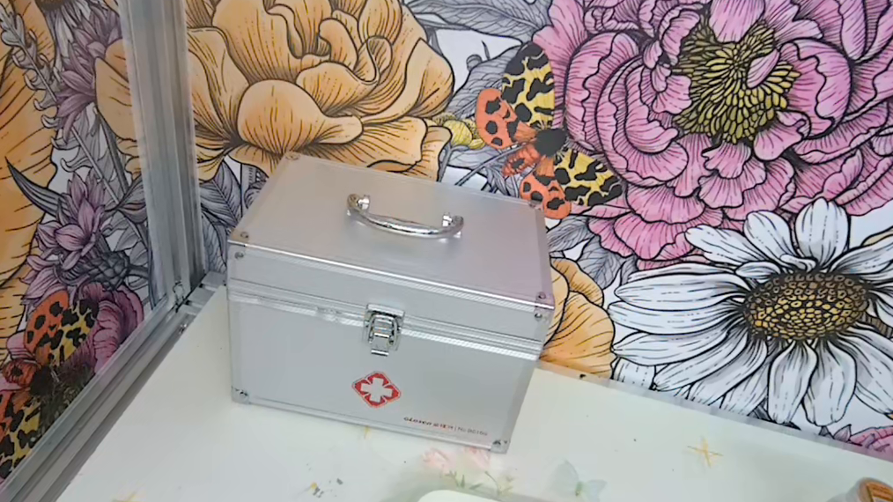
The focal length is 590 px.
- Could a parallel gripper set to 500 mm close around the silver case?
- yes
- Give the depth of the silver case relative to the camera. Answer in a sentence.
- The silver case appears at a camera distance of 448 mm.
